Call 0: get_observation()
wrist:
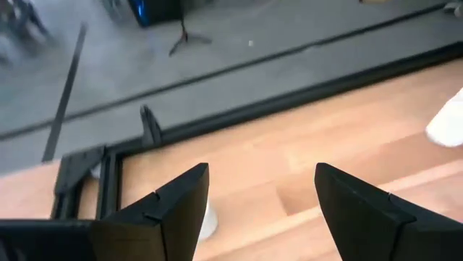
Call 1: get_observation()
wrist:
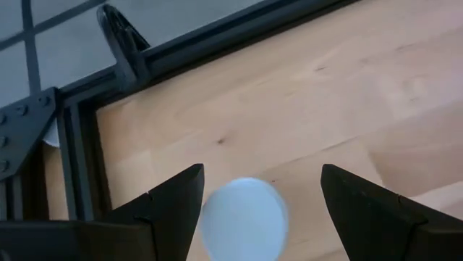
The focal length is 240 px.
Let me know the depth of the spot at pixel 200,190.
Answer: 0.3 ft
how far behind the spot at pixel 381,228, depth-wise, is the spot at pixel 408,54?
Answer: 0.4 ft
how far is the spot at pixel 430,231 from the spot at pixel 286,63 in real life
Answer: 0.5 ft
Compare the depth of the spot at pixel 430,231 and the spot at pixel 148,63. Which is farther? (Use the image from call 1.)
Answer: the spot at pixel 148,63
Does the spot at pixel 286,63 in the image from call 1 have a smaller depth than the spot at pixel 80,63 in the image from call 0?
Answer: yes
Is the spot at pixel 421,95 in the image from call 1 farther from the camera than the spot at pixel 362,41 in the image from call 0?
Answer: no
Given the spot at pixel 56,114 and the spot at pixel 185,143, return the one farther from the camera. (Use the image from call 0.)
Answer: the spot at pixel 56,114
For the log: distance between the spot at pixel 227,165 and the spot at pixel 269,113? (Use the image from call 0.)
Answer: 0.4 ft
